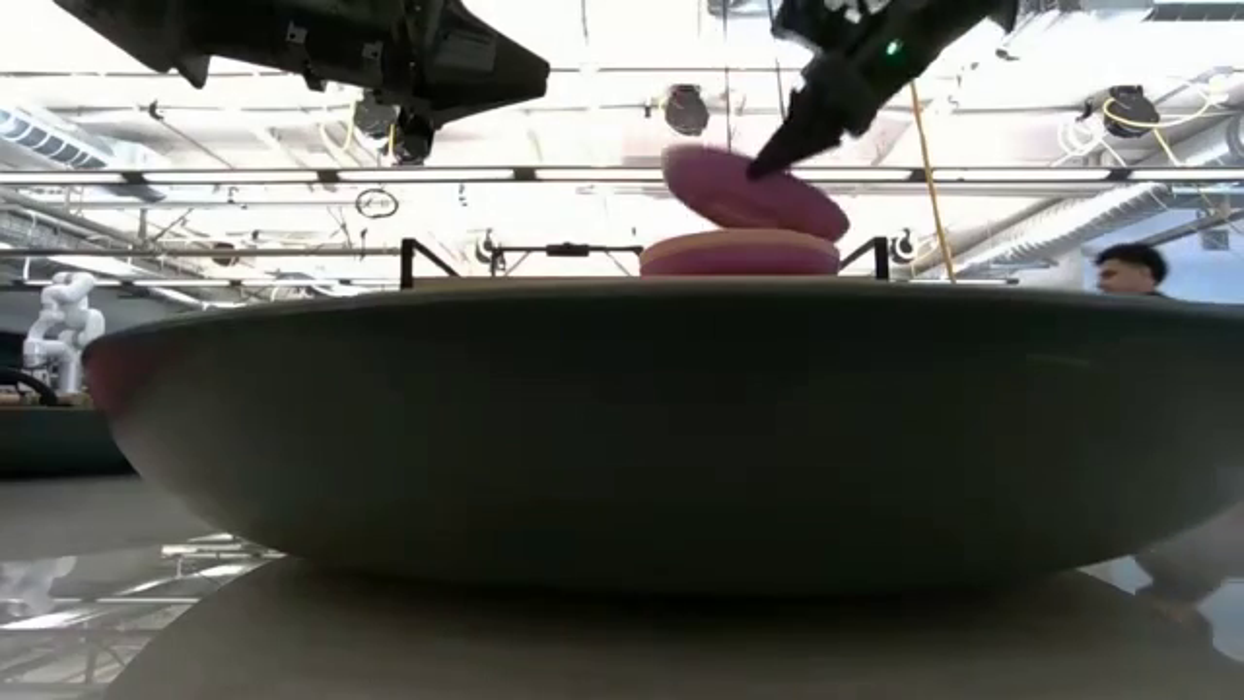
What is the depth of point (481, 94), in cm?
40.8
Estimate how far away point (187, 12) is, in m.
0.35
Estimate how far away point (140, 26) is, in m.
0.37
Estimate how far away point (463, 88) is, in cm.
40.8
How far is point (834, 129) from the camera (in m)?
0.48
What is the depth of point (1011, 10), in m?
0.43
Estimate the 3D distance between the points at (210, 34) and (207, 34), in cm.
0.2
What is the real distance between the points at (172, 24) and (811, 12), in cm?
40.3
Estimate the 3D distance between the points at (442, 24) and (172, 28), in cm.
14.7
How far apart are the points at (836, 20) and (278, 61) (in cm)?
37.4
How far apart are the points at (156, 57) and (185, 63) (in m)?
0.05
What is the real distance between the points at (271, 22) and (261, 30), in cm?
0.8
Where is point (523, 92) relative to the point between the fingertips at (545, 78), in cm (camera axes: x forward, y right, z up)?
0.5, -1.4, -0.7
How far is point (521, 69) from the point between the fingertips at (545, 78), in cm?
2.3
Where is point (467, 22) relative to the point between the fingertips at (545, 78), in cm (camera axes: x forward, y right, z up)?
-3.1, -4.2, 2.0
